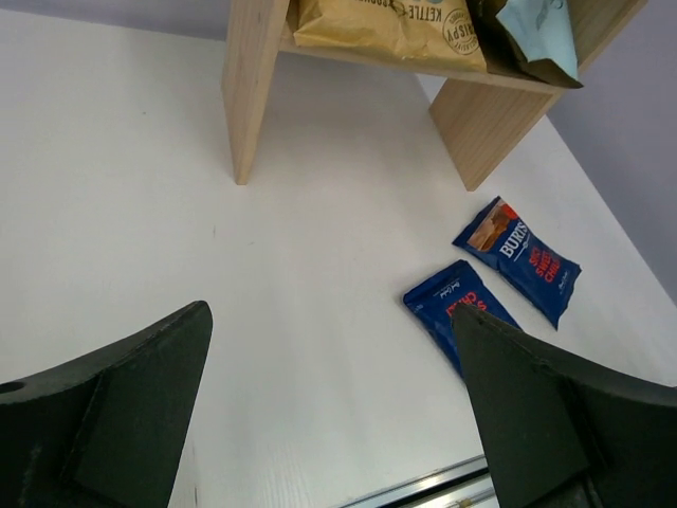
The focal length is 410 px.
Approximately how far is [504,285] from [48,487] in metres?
0.613

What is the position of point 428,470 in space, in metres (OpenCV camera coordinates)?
(0.094, 0.225, 0.434)

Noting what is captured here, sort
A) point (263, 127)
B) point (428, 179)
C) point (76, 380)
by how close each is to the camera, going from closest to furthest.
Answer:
point (76, 380) < point (263, 127) < point (428, 179)

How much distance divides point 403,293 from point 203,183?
295mm

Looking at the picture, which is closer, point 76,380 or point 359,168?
point 76,380

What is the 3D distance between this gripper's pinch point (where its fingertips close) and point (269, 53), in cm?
32.5

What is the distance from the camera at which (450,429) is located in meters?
0.466

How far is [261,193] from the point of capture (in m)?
0.550

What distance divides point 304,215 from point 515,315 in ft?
1.085

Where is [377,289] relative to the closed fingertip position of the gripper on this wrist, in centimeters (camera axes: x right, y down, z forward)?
(4.9, 2.1, 38.2)

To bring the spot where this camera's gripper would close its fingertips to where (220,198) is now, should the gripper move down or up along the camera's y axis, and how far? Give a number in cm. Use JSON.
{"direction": "up", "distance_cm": 9.5}

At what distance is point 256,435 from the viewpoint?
397 mm

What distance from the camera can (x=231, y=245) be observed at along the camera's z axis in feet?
1.623

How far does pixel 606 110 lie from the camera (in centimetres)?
87.7

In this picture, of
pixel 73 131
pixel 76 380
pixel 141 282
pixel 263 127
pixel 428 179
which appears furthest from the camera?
pixel 428 179

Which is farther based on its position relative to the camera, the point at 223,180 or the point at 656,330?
the point at 656,330

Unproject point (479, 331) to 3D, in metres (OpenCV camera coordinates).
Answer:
(0.042, 0.022, 0.123)

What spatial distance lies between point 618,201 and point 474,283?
537mm

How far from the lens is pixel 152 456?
100 millimetres

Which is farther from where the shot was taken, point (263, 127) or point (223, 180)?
point (263, 127)

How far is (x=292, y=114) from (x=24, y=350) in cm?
46.8

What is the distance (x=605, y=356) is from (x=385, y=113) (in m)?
0.526

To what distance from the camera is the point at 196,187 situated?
0.520 meters

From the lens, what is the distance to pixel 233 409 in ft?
1.320

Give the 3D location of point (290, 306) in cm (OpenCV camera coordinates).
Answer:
(-5.8, 5.6, 47.9)

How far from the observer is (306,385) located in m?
0.437

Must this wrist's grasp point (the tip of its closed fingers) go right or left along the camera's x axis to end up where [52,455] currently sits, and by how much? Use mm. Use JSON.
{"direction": "left", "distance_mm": 44}
